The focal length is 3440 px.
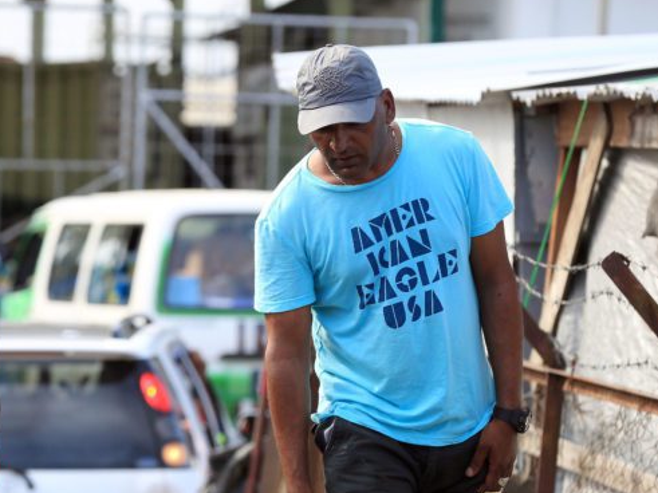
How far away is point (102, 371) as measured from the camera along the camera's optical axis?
548 inches

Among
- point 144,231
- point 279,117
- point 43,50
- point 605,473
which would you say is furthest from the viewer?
point 43,50

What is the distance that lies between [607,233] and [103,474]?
3.31 m

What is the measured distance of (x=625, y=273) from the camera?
7856 millimetres

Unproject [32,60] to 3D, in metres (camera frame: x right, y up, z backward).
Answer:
(-3.59, 2.25, -41.57)

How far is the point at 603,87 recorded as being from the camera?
9960 mm

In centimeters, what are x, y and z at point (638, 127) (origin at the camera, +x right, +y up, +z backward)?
(94, 36, -1042)

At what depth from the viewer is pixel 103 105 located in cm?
4158

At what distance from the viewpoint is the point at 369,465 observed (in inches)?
312

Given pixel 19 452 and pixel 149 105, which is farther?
pixel 149 105

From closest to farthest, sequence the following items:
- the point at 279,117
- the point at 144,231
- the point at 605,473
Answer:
1. the point at 605,473
2. the point at 144,231
3. the point at 279,117

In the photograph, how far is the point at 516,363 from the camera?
803 centimetres

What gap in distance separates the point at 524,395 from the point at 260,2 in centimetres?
3122

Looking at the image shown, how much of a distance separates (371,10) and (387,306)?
34.2 meters

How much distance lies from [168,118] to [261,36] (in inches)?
59.2

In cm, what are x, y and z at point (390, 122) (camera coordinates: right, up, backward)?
(14, 28, -788)

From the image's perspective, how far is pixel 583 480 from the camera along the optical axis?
10.4 metres

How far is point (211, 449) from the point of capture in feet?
47.6

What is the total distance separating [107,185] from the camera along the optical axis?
122 feet

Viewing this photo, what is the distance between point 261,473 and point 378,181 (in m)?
4.90

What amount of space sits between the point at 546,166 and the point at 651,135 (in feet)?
5.12

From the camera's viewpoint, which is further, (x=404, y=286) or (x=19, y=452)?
(x=19, y=452)

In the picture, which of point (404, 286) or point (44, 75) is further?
point (44, 75)
